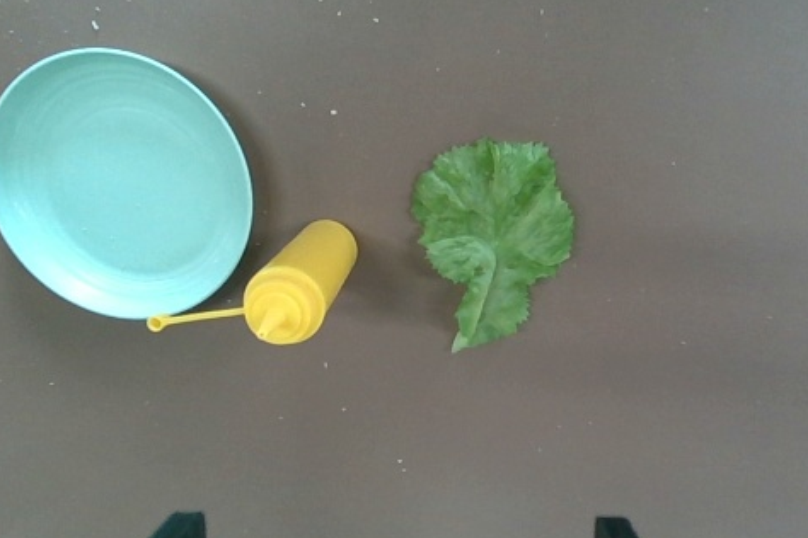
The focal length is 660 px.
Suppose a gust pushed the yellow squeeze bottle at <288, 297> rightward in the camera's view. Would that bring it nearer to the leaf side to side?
Yes.
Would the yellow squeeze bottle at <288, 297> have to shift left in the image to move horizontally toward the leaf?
No.
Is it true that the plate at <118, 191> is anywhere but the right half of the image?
Yes.
